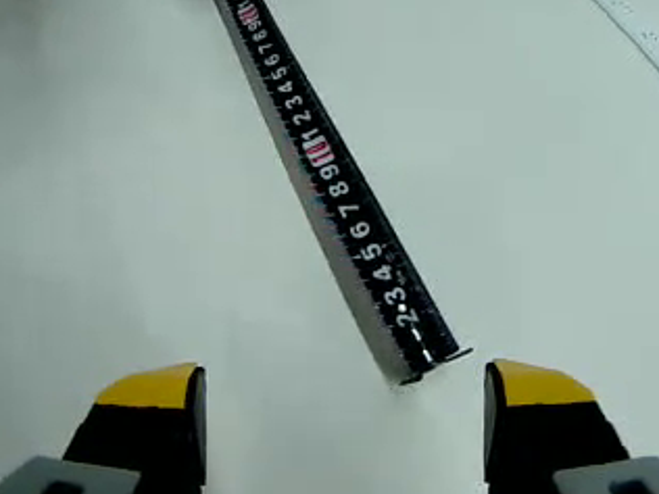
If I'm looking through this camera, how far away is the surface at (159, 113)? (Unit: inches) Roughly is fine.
8 inches
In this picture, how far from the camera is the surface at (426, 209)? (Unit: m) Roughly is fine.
0.20 meters
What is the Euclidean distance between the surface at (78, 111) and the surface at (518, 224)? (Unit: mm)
227 millimeters
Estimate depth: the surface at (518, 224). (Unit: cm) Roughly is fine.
20 centimeters
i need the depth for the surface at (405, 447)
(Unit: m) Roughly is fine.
0.16 meters
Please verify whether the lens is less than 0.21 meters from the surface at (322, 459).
Yep
